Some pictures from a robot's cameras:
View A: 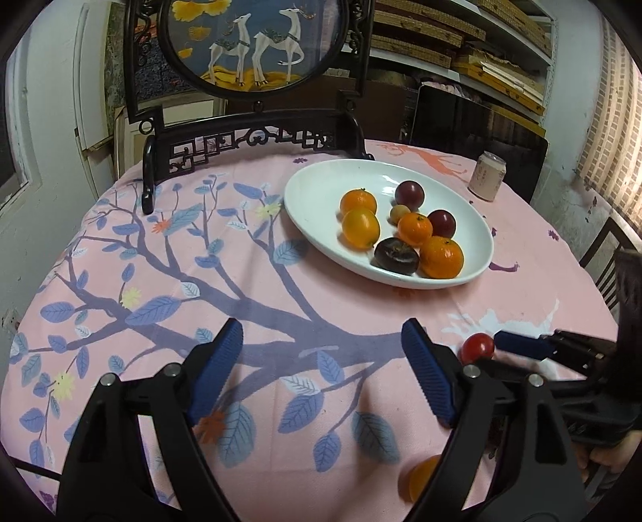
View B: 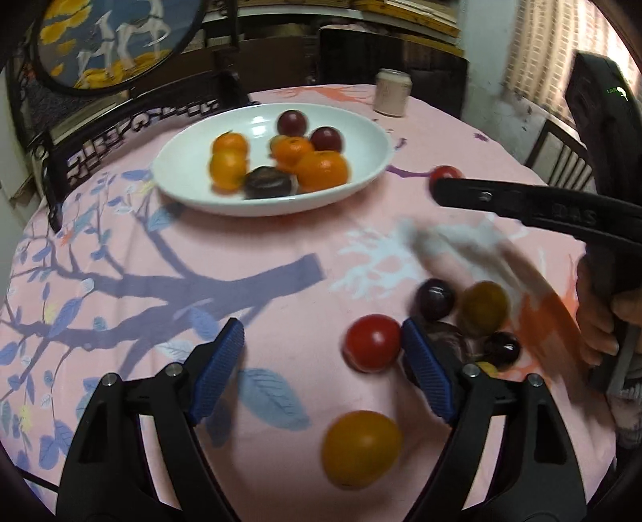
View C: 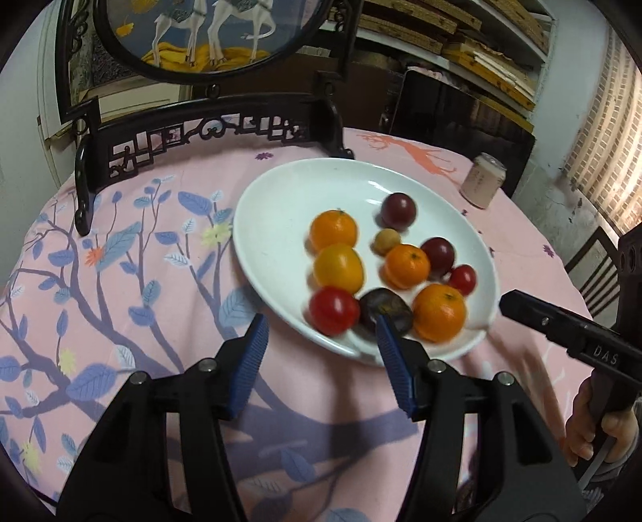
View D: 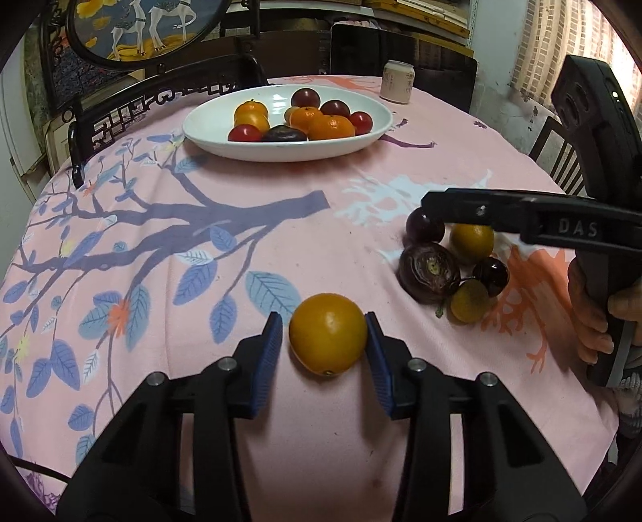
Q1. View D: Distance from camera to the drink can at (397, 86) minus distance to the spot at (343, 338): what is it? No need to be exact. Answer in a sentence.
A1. Seen from the camera, the drink can at (397, 86) lies further off than the spot at (343, 338) by about 29 cm.

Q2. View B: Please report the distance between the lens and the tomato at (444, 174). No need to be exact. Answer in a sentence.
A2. Measured from the camera, the tomato at (444, 174) is 15 cm away.

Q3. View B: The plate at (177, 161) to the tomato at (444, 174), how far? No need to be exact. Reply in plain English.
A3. Straight-line distance, the plate at (177, 161) to the tomato at (444, 174): 26 cm.

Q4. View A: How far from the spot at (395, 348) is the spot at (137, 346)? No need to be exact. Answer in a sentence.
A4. From the spot at (137, 346) to the spot at (395, 348) it is 20 cm.

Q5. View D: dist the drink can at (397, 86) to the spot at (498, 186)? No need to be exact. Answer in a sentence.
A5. The Euclidean distance from the drink can at (397, 86) to the spot at (498, 186) measures 30 cm.

